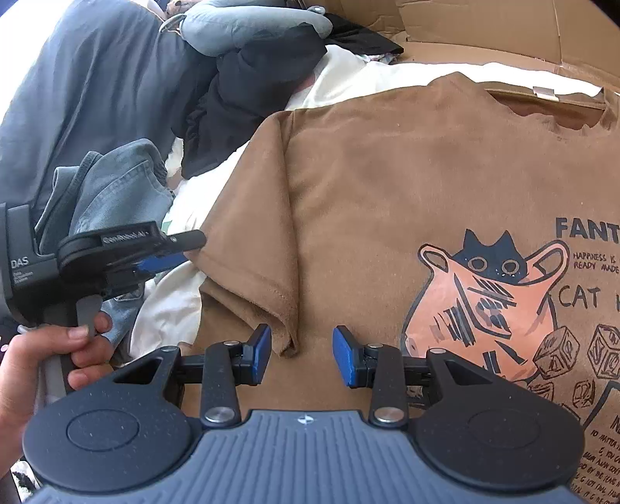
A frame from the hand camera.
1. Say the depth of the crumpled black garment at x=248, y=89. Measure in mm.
Looks like 315 mm.
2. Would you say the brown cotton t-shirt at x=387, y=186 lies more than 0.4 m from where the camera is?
No
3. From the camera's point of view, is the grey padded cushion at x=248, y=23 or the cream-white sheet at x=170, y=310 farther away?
Probably the grey padded cushion.
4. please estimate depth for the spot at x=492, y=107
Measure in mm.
About 192 mm.
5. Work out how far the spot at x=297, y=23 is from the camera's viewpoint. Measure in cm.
About 33.0 cm from the camera.
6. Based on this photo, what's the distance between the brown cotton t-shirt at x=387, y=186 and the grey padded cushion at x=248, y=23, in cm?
It's about 35.2 cm.
